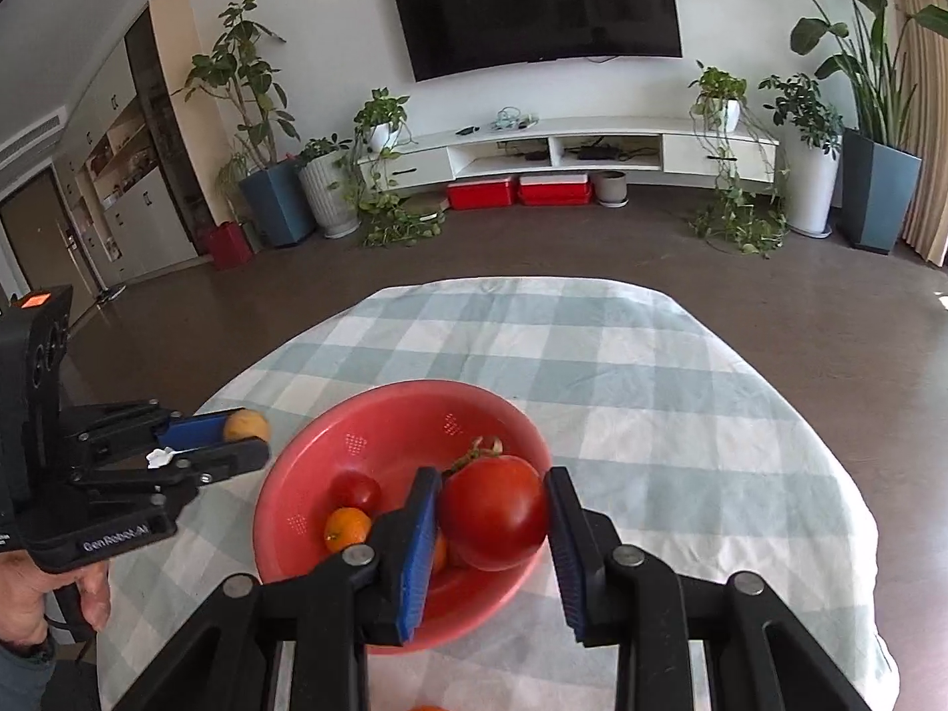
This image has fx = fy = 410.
Before I do anything, I need to know how wide the red tomato is. Round it.
Answer:
3 cm.
